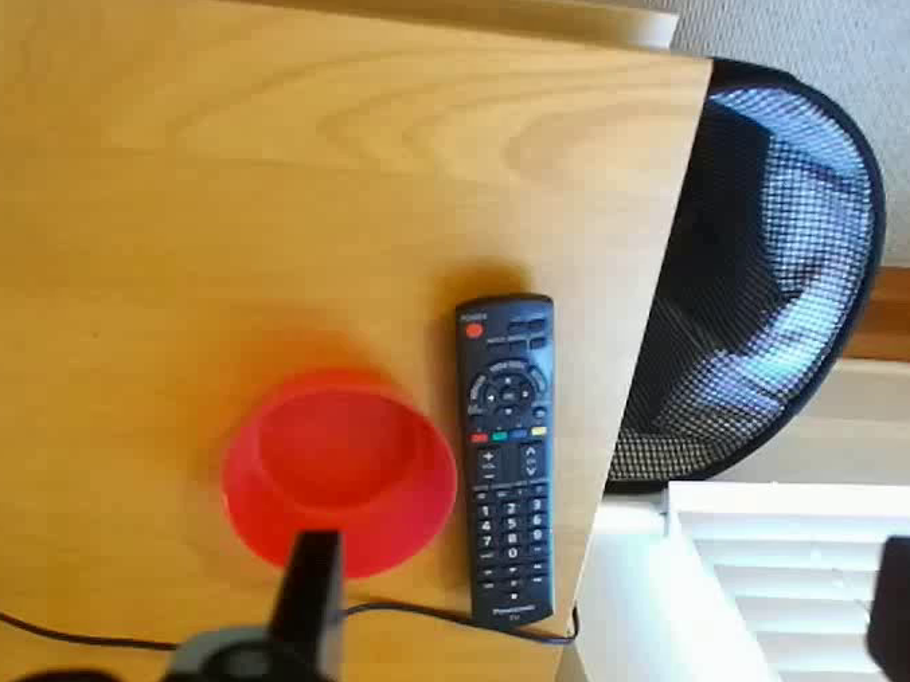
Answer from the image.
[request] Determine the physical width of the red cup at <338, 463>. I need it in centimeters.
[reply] about 11.5 centimeters
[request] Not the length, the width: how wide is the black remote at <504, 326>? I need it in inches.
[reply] about 1.8 inches
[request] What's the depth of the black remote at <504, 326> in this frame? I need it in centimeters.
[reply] about 48.9 centimeters
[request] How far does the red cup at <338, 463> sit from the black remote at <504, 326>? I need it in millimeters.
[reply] about 125 millimeters
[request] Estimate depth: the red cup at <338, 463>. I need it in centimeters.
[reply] about 54.6 centimeters
